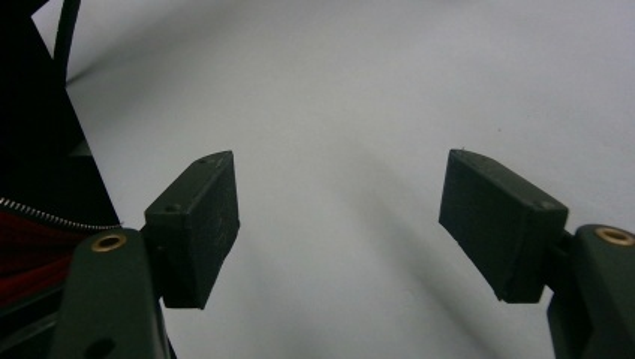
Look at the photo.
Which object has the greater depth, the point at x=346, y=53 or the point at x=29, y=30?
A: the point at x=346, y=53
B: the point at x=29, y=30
B

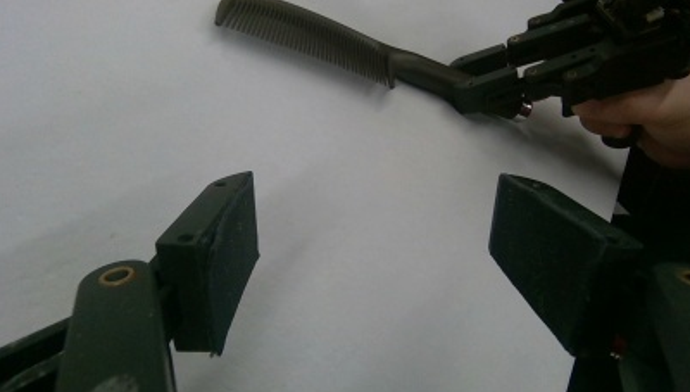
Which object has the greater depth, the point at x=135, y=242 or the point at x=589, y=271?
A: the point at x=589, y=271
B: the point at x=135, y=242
B

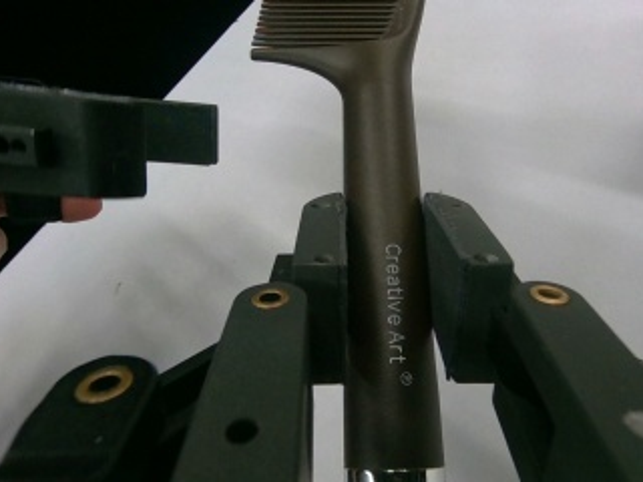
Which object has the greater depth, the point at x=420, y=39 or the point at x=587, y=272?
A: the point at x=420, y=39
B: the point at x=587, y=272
A

